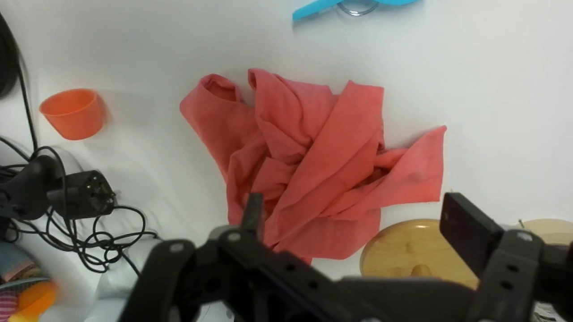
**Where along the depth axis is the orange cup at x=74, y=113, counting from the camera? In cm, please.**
Somewhere near 36 cm.

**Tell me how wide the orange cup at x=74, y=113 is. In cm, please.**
It measures about 6 cm.

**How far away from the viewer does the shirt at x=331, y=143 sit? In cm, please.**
It's 33 cm away.

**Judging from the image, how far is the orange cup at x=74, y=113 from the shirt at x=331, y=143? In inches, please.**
11 in

